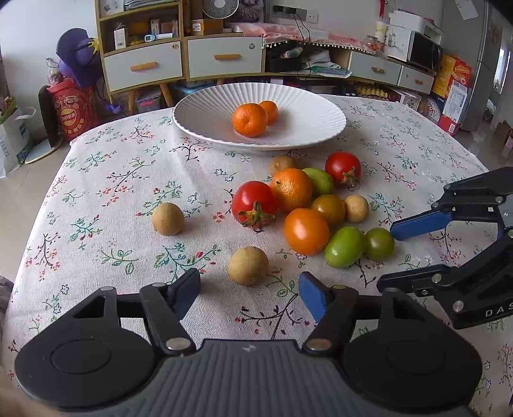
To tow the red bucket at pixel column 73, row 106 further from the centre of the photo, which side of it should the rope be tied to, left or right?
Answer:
left
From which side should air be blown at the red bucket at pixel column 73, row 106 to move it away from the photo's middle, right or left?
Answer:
right
